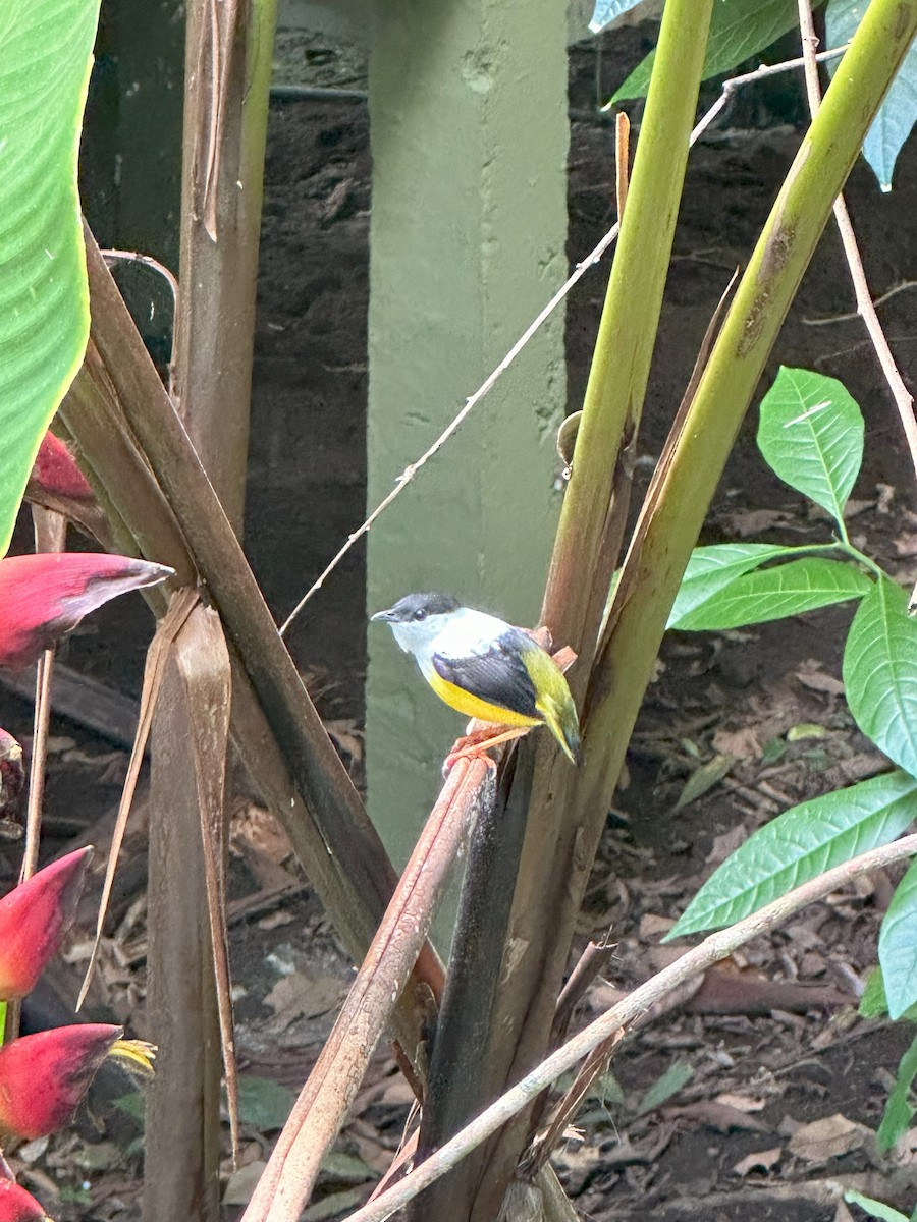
Q1. How far does the camera sit from the thin twig at x=520, y=343?
A: 73.7 cm
B: 41.5 cm
A1. A: 73.7 cm

Q2. Looking at this photo, what's the depth of the glossy green leaf at x=778, y=593?
A: 90.1 cm
B: 159.3 cm
C: 281.7 cm
D: 498.0 cm
A2. A: 90.1 cm

Q3. Please estimate how far the thin twig at x=520, y=343 lies from the bird at x=484, y=666.
A: 15.6 cm
B: 51.9 cm
C: 28.5 cm
D: 94.6 cm
A3. A: 15.6 cm

Q4. What is the distance between the camera and the bird?
A: 81.5 cm
B: 332.0 cm
C: 164.5 cm
D: 670.0 cm
A4. A: 81.5 cm

Q5. When you look at this picture and think about how far things are from the camera, which would you say is nearer, pixel x=597, y=714 or pixel x=90, y=431?
A: pixel x=90, y=431
B: pixel x=597, y=714
A5. A: pixel x=90, y=431

Q6. how far between pixel x=90, y=431 and the glossy green leaf at x=778, y=593
A: 26.5 cm
B: 42.0 cm
C: 66.5 cm
A6. B: 42.0 cm

